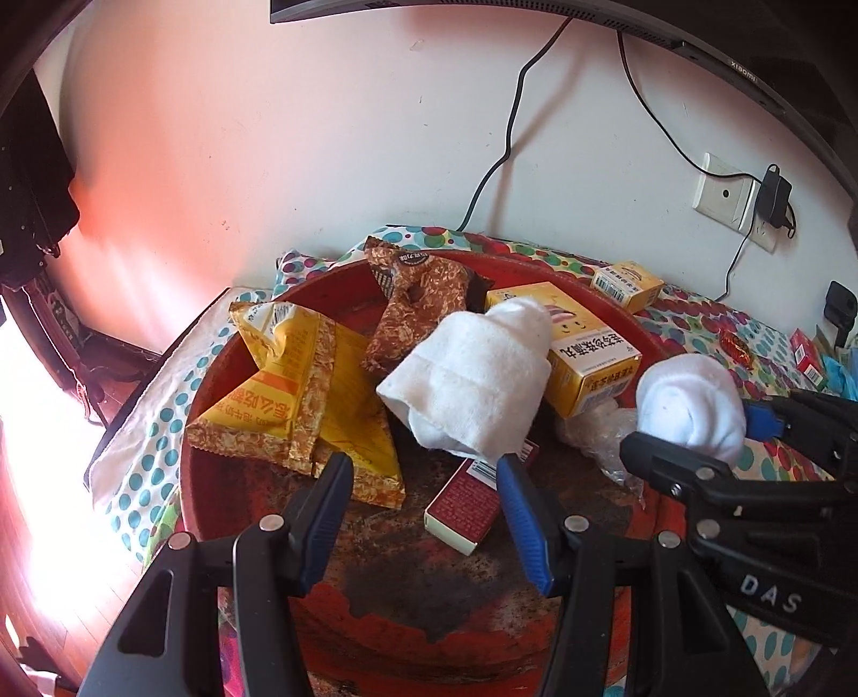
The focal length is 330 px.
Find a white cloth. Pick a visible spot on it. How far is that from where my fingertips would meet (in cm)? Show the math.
Where the fingertips would meet: pixel (422, 455), depth ≈ 13.1 cm
White cloth: pixel (469, 388), depth ≈ 12.7 cm
Forward = object depth - fingertip depth = 12.7 - 13.1 = -0.4 cm
Right of the fingertips ≈ 1.8 cm
Down from the fingertips ≈ -2.8 cm
Total distance = √(forward² + right² + down²) = √((-0.4)² + 1.8² + (-2.8)²) = 3.4 cm
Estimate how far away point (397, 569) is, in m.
0.141
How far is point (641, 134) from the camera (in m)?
0.246
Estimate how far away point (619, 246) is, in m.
0.358
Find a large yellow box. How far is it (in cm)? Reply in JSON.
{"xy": [594, 364], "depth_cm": 14.2}
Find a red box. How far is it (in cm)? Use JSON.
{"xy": [463, 511], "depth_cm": 13.6}
